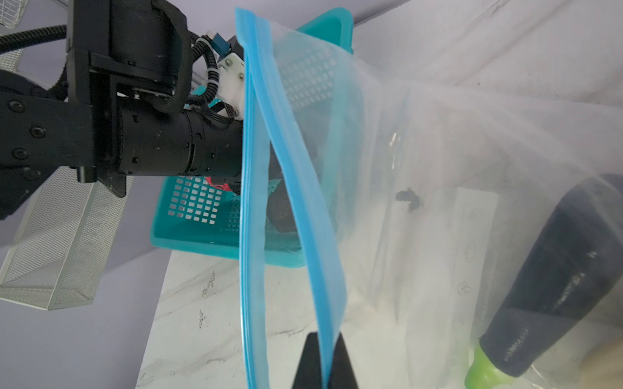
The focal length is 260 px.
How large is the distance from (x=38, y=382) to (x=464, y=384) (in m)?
0.681

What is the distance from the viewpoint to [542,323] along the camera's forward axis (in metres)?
0.179

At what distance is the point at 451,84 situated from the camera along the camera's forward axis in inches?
11.30

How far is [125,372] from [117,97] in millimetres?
629

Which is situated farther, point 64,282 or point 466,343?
point 64,282

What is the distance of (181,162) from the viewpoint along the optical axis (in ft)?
0.704

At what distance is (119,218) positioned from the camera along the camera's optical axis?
1.471ft

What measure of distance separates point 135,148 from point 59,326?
1.720ft

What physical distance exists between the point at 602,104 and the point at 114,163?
14.86 inches

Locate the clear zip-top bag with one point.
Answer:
(436, 153)

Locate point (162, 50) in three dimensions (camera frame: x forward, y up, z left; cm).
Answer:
(18.8, 9.5, 10.4)

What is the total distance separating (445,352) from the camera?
215 millimetres

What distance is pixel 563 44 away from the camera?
0.230m

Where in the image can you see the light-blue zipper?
[261,133]

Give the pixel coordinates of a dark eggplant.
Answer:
[573, 277]

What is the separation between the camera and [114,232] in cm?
44.5

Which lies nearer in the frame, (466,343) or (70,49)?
(70,49)

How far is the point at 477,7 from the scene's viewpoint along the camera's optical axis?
29.2 centimetres

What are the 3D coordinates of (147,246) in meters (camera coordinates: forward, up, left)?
(0.602, -0.111, 0.370)
